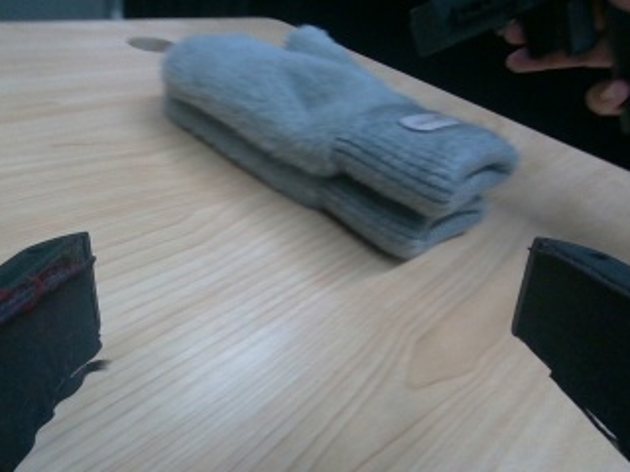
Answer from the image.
Prompt: How wide should I open the fingers to get around the grey fuzzy garment?
A: 13.7 centimeters
B: 37.9 centimeters
C: 8.3 centimeters
D: 22.8 centimeters
Response: C

Prompt: What is the length of the grey fuzzy garment at its widest or tallest, whichever is longer?
A: 90.2 centimeters
B: 43.6 centimeters
C: 186.3 centimeters
D: 21.1 centimeters
Response: D

Prompt: how far away is the grey fuzzy garment from the camera in this shot
A: 23.3 centimeters
B: 48.6 centimeters
Response: A

